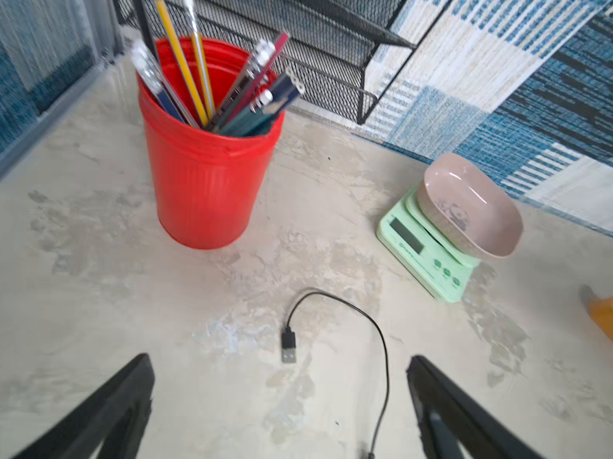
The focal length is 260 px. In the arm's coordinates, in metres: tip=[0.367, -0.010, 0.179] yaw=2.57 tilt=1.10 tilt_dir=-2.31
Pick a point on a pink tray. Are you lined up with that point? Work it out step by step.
Pink tray: pixel (465, 204)
Where the gripper would land, going straight down: (228, 392)
Gap right in the picture ≈ 0.321 m
Gap up in the picture ≈ 0.226 m
Picture right, in the arm's axes = (cos(yaw), sin(yaw)) = (cos(2.57), sin(2.57)) = (-0.841, 0.541)
Picture up, in the arm's axes = (-sin(yaw), cos(yaw)) = (-0.541, -0.841)
Move = gap right × picture right + gap up × picture up = 0.321 × (-0.841, 0.541) + 0.226 × (-0.541, -0.841) = (-0.392, -0.016) m
Target = tip + move = (0.367, -0.010) + (-0.392, -0.016) = (-0.025, -0.026) m
Distance to move = √((-0.392)² + (-0.016)²) = 0.392 m
Lined up (within 0.02 m)? 0.392 ≥ 0.02, so no
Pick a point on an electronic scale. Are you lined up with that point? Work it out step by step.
Electronic scale: pixel (442, 266)
Where the gripper would land, going straight down: (228, 392)
Gap right in the picture ≈ 0.260 m
Gap up in the picture ≈ 0.132 m
Picture right, in the arm's axes = (cos(yaw), sin(yaw)) = (cos(2.57), sin(2.57)) = (-0.841, 0.541)
Picture up, in the arm's axes = (-sin(yaw), cos(yaw)) = (-0.541, -0.841)
Move = gap right × picture right + gap up × picture up = 0.260 × (-0.841, 0.541) + 0.132 × (-0.541, -0.841) = (-0.290, 0.030) m
Target = tip + move = (0.367, -0.010) + (-0.290, 0.030) = (0.077, 0.020) m
Distance to move = √((-0.290)² + 0.030²) = 0.292 m
Lined up (within 0.02 m)? 0.292 ≥ 0.02, so no
